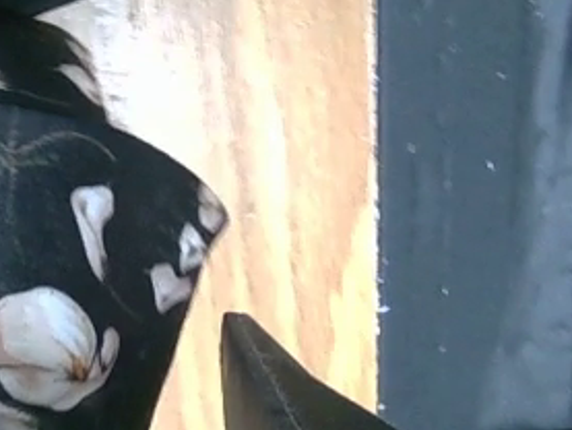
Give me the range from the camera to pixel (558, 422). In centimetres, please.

25.5 cm.

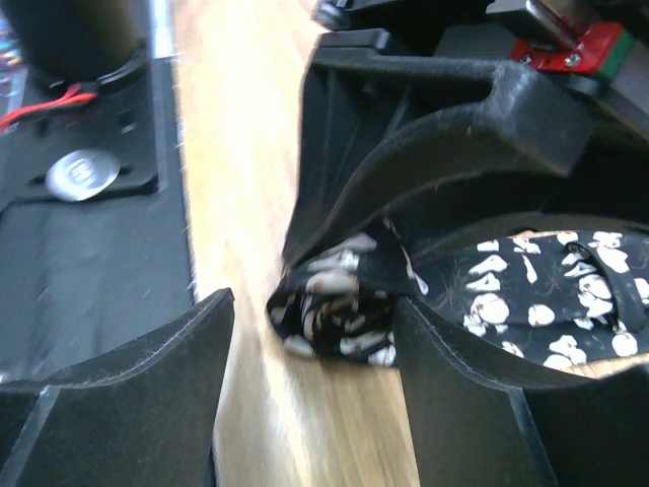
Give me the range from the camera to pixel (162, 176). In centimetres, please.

20.7 cm.

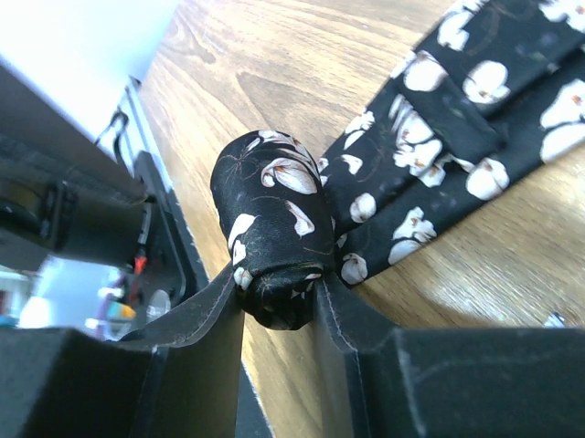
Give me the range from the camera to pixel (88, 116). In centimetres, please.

49.9 cm.

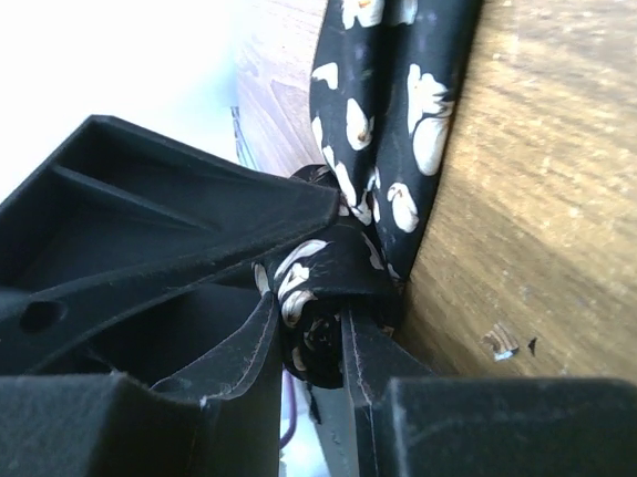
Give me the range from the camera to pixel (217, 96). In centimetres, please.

55.6 cm.

